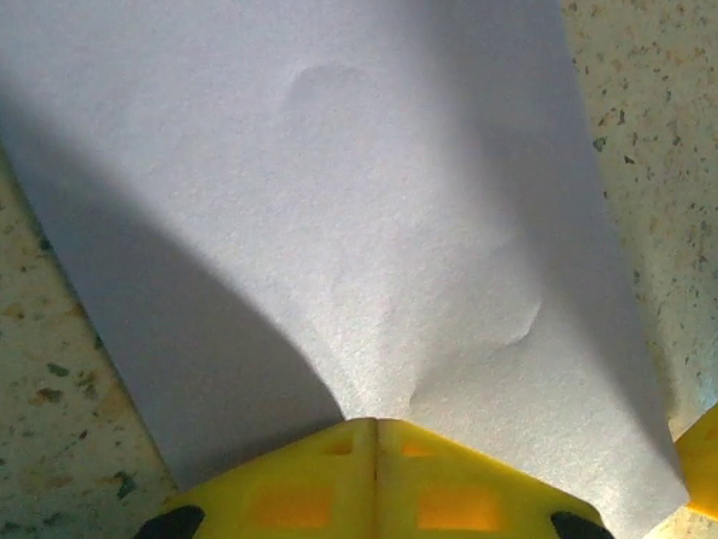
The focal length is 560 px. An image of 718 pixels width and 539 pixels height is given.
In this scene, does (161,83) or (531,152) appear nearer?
(161,83)

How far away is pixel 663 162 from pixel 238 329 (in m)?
0.112

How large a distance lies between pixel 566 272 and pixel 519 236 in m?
0.017

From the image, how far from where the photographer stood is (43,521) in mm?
70

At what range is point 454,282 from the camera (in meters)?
0.101

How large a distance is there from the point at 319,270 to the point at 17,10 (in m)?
0.050

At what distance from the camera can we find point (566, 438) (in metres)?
0.125

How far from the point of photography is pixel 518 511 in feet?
0.212

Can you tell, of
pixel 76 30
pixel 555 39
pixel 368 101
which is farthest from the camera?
pixel 555 39

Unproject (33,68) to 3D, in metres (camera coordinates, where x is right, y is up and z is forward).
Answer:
(-0.037, 0.023, 0.062)

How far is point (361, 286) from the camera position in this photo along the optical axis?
9.0cm

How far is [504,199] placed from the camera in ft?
0.345

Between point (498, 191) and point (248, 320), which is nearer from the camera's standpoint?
point (248, 320)

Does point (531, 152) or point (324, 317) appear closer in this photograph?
point (324, 317)

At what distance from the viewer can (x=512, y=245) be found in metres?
0.108

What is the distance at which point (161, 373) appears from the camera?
2.94 inches

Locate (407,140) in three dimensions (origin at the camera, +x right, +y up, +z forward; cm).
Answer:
(0.8, 2.1, 9.1)

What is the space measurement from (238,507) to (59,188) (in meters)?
0.043

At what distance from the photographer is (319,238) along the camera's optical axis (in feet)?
0.279

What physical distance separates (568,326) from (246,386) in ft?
0.238

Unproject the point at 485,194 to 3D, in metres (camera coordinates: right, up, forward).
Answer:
(0.024, 0.014, 0.102)

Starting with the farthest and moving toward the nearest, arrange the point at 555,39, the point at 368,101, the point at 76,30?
the point at 555,39 > the point at 368,101 > the point at 76,30

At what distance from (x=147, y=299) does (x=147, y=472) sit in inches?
0.94
